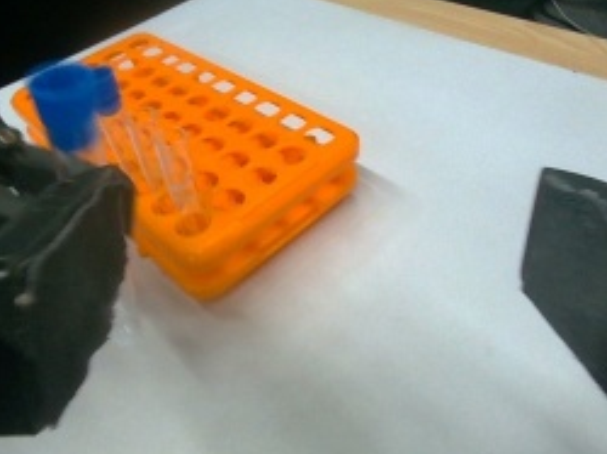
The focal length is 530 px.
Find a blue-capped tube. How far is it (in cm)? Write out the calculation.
Position in the image: (66, 105)
Edges: (57, 65), (82, 159)
Size in pixels = √((82 - 57)² + (159 - 65)²) = 97 px
Actual size ≈ 2.6 cm
Distance = focal length · actual size / size in pixels = 530 · 2.6 / 97 = 14.2 cm
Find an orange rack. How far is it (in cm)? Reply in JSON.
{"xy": [244, 159], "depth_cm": 30.0}
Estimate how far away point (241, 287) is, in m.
0.286
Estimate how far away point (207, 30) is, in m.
0.541
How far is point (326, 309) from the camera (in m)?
0.268
